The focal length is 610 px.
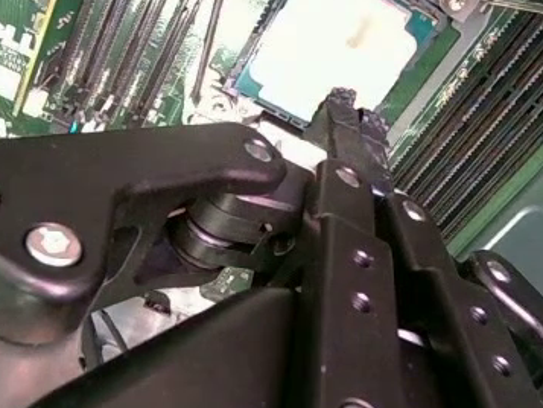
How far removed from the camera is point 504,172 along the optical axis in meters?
0.214

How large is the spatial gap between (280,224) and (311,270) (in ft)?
0.080

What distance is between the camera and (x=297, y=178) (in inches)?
4.76

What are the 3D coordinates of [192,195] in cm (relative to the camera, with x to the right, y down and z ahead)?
(-1.3, -0.1, 10.1)

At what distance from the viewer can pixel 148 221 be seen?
0.098 metres

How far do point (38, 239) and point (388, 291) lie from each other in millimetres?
48

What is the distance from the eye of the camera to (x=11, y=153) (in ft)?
0.266

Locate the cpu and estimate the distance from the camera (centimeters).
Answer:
(335,46), 18.7 centimeters

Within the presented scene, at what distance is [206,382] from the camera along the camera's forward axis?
6.8cm

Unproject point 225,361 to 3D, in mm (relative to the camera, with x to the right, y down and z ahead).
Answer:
(-5, 19, 72)

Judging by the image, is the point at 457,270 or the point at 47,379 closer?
the point at 47,379

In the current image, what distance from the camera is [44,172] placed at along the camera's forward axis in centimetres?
8.1

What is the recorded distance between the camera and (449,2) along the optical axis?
17.8 centimetres

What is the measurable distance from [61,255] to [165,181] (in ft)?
0.084

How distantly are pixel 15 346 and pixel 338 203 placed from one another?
0.058 m

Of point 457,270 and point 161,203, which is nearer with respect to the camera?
point 161,203

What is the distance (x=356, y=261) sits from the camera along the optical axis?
93mm

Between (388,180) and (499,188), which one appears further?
(499,188)
